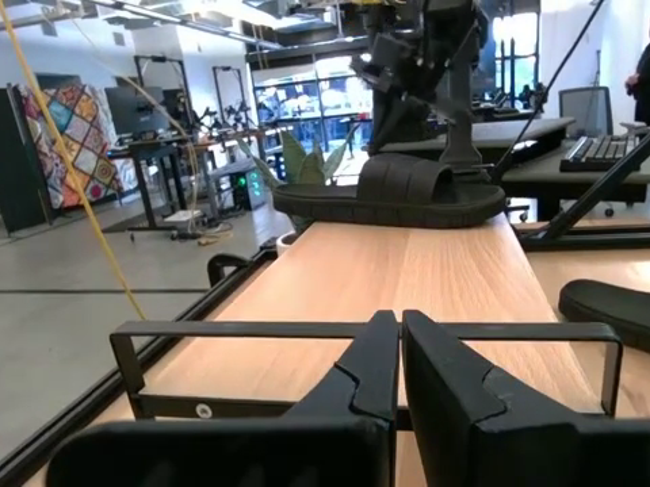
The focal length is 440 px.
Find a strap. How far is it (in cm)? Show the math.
Pixel: (401, 177)
Opposite edges: (360, 176), (450, 181)
Size in the image = √((450 − 360)² + (181 − 176)²) = 90 px
Physical size ≈ 9.4 cm
Distance = focal length × physical size / size in the image = 440 × 9.4 / 90 = 46.0 cm
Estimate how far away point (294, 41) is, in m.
4.950
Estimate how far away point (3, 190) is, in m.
4.741
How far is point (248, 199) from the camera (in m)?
4.936
